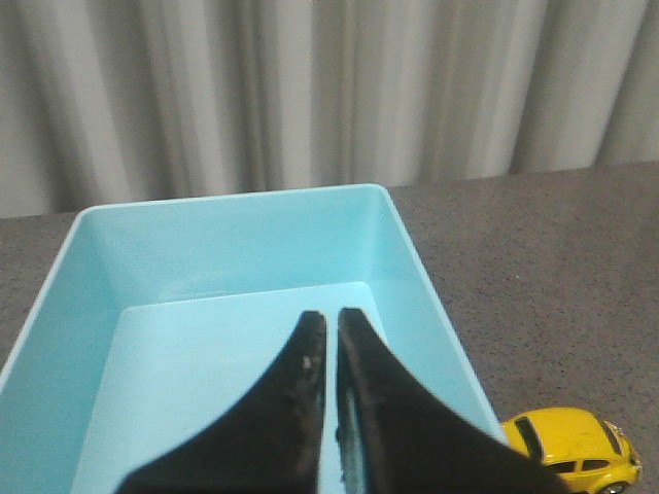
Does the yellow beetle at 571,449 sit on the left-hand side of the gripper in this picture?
No

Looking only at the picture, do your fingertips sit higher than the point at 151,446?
Yes

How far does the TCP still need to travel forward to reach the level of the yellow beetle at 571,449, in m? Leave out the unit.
0.136

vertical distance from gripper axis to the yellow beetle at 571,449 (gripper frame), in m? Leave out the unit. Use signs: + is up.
-0.155

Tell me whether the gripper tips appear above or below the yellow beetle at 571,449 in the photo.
Above

